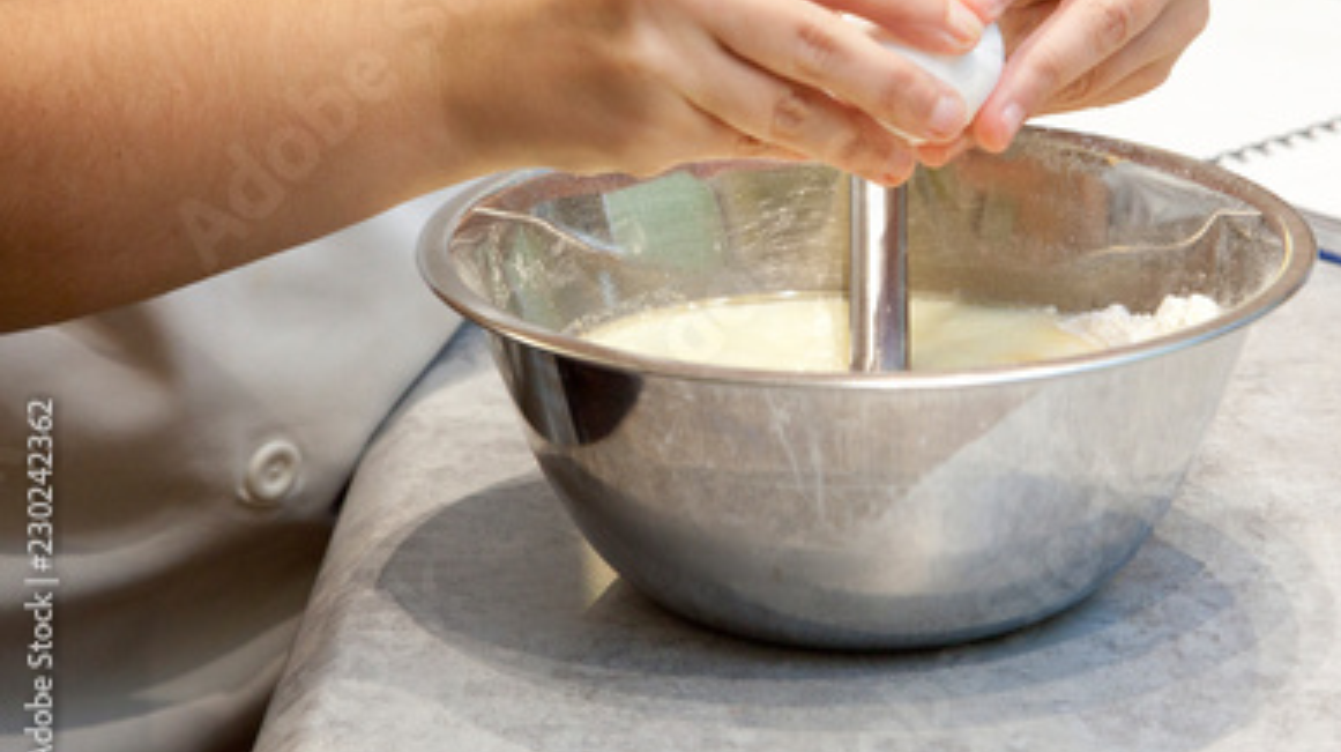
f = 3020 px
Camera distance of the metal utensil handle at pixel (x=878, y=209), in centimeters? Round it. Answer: 101 cm
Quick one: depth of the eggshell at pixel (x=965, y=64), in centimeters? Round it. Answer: 94 cm
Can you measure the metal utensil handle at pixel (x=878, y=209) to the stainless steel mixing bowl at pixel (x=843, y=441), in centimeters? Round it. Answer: 15 cm
